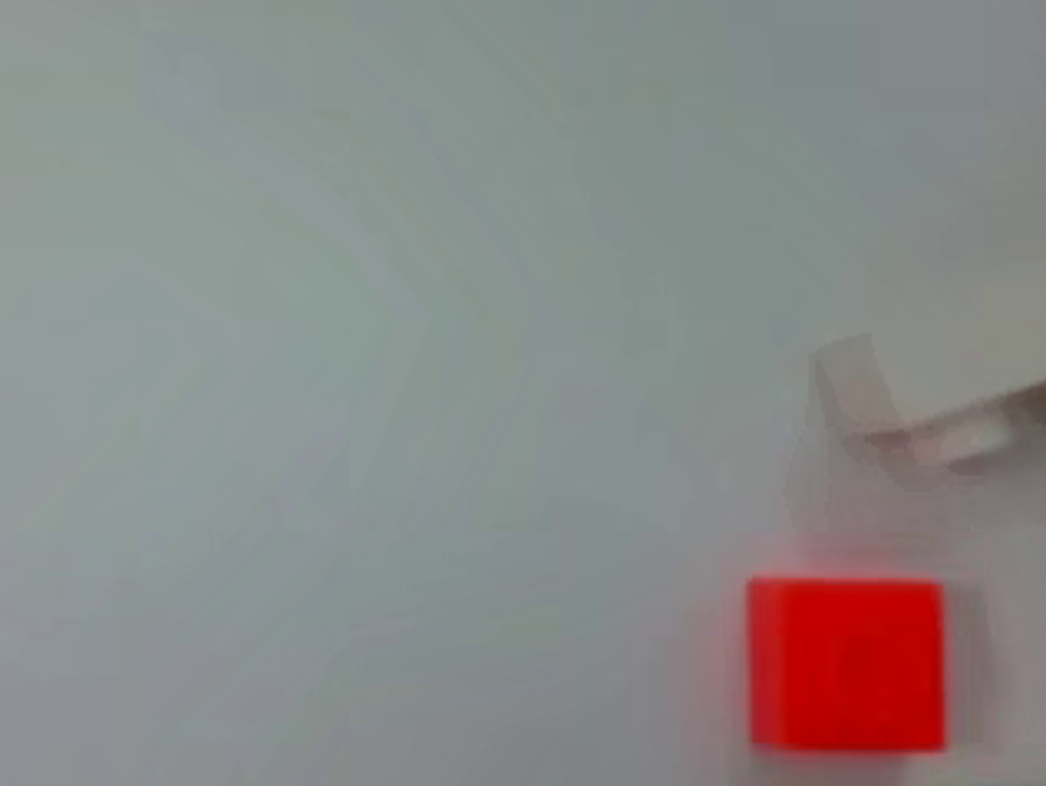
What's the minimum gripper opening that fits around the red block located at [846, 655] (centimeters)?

Something like 1.7 centimeters.

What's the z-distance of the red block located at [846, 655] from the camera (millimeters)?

It's roughly 185 millimeters from the lens.

